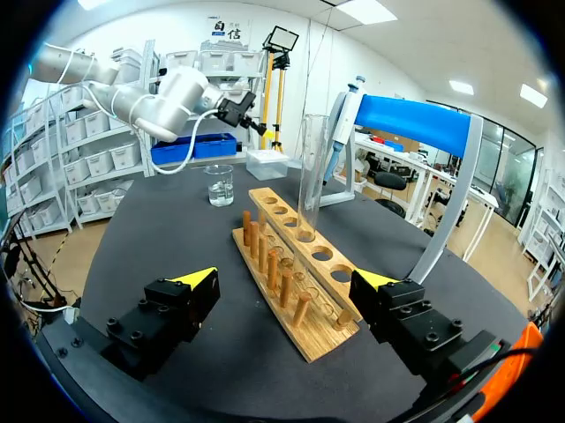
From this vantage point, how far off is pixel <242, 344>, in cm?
The depth is 15.6 cm.

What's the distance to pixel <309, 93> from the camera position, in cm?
Around 235.6 cm.

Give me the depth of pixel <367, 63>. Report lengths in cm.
248.4 cm from the camera.

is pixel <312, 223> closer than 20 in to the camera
Yes.

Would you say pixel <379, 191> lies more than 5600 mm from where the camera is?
No.

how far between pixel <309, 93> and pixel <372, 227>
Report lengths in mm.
I'd say 2612 mm.

